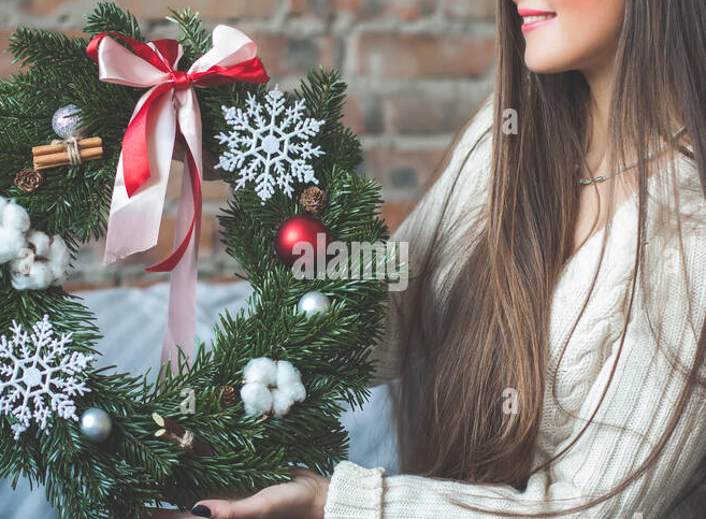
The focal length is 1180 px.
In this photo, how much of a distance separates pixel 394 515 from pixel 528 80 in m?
0.44

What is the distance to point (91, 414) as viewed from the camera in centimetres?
87

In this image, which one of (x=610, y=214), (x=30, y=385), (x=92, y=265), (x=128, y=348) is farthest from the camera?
(x=92, y=265)

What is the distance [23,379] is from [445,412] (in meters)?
0.39

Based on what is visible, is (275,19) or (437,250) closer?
(437,250)

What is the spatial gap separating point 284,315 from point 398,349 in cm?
23

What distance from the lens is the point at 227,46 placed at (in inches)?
36.9

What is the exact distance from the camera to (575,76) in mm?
1122

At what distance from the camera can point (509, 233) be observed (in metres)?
1.07

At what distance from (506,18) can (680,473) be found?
439 mm

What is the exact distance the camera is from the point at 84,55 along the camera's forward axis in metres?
0.94

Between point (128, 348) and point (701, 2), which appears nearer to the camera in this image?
point (701, 2)

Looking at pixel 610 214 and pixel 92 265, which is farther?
pixel 92 265

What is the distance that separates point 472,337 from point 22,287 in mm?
397

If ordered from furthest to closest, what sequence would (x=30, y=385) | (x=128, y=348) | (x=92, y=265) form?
(x=92, y=265), (x=128, y=348), (x=30, y=385)

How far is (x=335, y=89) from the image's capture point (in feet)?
3.20

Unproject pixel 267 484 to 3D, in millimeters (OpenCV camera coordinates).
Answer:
(-67, 176, 914)

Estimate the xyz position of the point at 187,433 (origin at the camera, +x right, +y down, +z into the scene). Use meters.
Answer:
(-0.13, 0.13, 0.89)

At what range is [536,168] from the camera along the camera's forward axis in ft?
3.62

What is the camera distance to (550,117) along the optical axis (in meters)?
1.11

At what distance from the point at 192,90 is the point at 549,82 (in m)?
0.36

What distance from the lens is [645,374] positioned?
3.08ft

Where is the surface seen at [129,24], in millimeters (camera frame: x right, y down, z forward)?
(-178, -187, 948)
